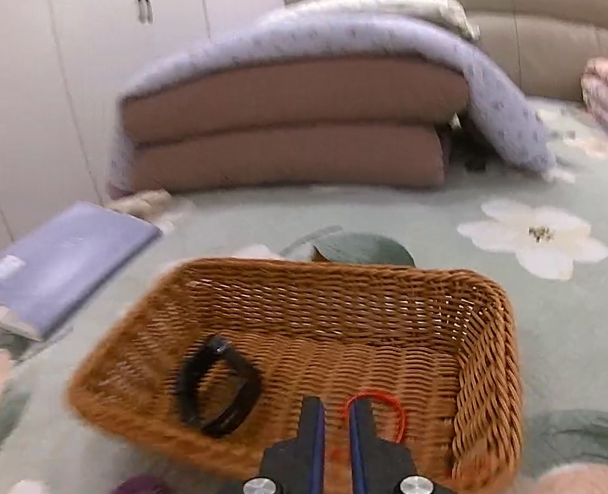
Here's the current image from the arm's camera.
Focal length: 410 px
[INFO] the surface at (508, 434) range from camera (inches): 6.4
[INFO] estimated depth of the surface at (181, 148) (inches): 28.8
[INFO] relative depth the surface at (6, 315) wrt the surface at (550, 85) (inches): -32.2
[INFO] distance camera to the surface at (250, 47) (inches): 24.5
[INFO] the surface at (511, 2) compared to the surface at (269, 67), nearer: surface at (269, 67)
